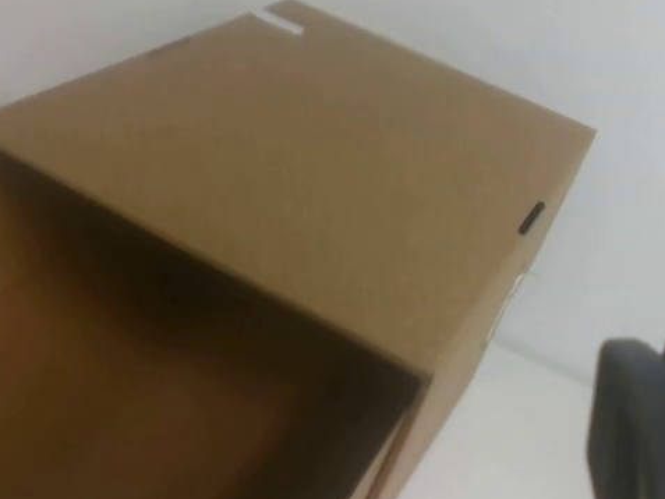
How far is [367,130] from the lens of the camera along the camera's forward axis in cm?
56.5

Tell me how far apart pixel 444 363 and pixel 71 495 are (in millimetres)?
253

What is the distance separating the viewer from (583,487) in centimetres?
75.2

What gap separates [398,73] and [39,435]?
14.42 inches

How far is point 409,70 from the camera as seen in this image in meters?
0.663

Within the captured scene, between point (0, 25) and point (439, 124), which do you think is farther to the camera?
point (0, 25)

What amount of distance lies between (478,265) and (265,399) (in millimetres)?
204

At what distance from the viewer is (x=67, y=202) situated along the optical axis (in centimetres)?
56.4

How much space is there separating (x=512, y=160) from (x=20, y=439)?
368 millimetres

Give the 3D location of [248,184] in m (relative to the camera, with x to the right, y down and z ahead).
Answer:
(-0.048, -0.037, 0.479)

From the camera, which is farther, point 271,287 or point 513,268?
point 513,268

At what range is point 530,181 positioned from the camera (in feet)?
1.845

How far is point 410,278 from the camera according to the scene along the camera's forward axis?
1.453 ft

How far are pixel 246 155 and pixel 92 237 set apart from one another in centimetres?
16.1

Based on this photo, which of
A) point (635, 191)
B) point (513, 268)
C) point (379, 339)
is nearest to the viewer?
point (379, 339)

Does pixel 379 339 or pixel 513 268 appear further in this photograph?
pixel 513 268

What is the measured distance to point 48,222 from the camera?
1.859ft

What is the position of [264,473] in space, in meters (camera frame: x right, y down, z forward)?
(-0.044, 0.145, 0.548)

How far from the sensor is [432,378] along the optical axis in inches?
15.16

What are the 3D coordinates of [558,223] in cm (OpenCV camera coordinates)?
(20.2, -2.3, 75.4)

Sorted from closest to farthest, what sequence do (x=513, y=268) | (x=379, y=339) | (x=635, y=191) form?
(x=379, y=339) → (x=513, y=268) → (x=635, y=191)

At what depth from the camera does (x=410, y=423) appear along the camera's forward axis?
396 millimetres

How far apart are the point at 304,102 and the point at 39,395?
0.857 feet
